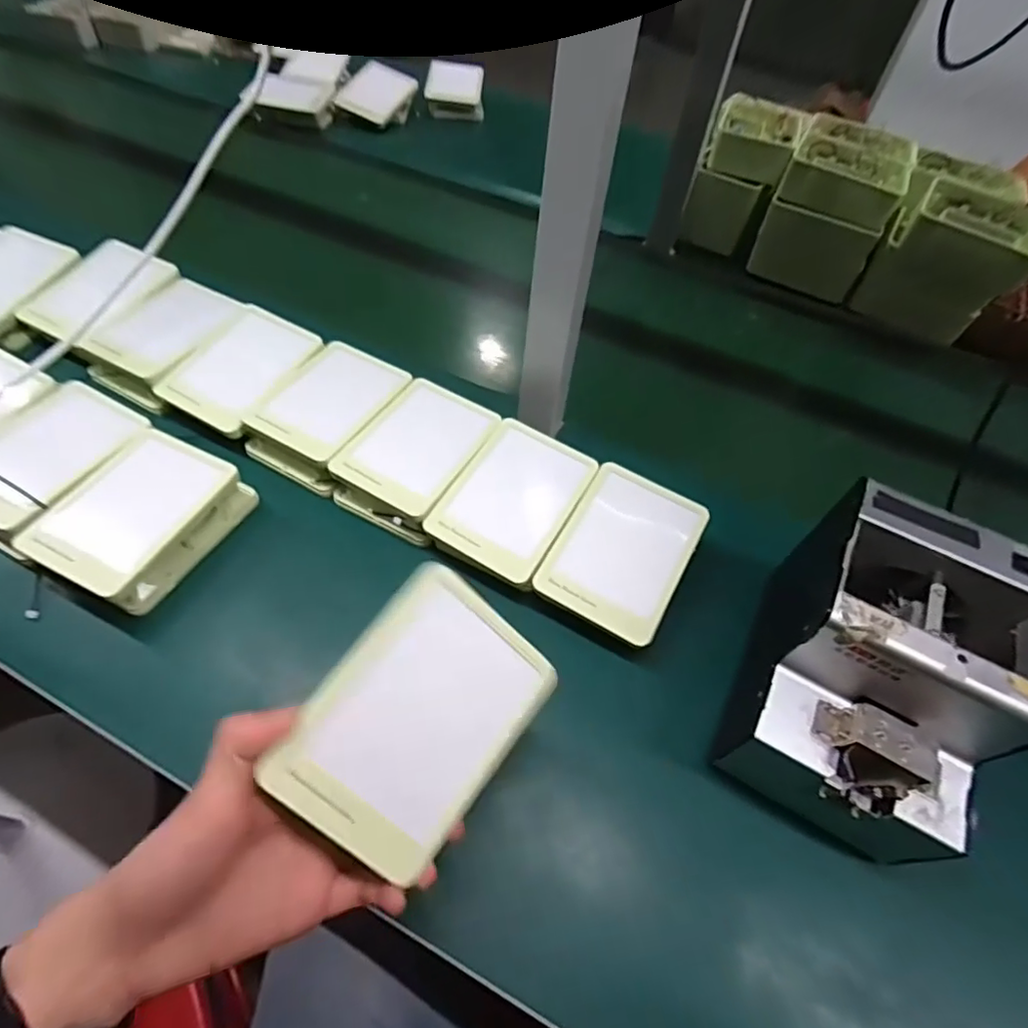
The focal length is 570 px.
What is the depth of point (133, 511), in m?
0.44
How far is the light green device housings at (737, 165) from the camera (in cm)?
82.4
